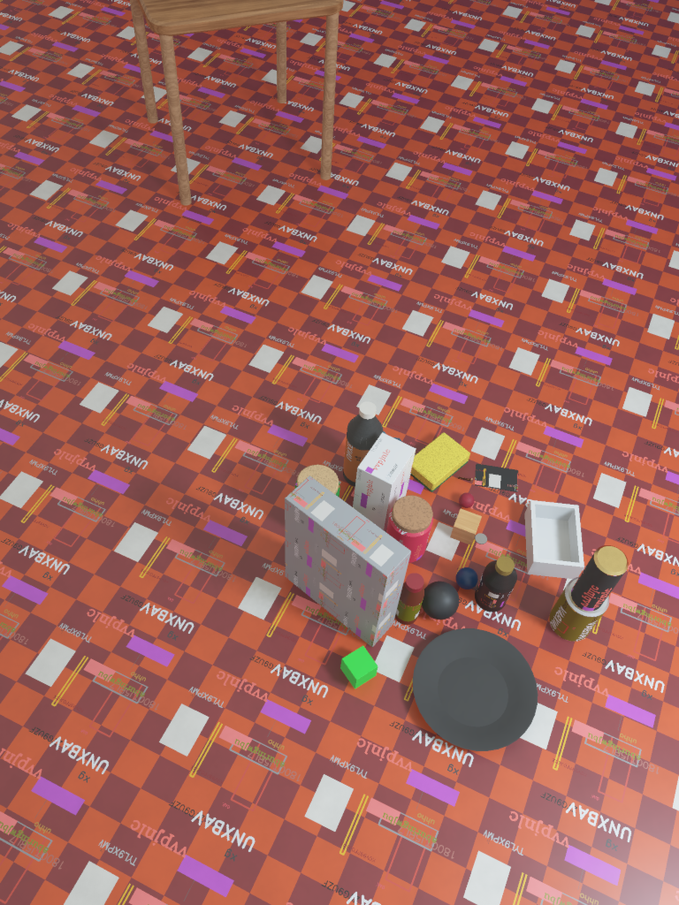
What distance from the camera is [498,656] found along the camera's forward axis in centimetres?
138.8

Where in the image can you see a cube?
(465, 527)

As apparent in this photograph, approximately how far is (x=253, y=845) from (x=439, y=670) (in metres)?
0.404

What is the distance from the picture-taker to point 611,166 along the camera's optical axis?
226.7cm

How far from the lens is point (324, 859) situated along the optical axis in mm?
1199

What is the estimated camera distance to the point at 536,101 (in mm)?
2446

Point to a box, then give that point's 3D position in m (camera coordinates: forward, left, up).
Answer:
(383,479), at (1.395, -0.075, -0.046)

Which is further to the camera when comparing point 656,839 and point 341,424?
point 341,424

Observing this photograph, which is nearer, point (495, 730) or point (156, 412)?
point (495, 730)

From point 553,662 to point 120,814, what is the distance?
742mm

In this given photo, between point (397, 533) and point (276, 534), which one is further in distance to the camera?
point (276, 534)

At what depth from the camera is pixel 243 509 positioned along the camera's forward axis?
1.548m

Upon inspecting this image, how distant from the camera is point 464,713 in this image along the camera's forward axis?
1.334m

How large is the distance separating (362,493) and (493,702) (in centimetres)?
41.9

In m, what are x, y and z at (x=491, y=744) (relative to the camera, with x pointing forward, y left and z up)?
(1.291, -0.241, -0.465)

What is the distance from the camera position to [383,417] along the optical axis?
169.7cm

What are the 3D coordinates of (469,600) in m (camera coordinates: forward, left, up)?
(1.459, -0.233, -0.266)

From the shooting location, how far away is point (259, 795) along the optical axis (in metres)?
1.247

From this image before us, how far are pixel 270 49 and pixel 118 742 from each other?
2.136 m
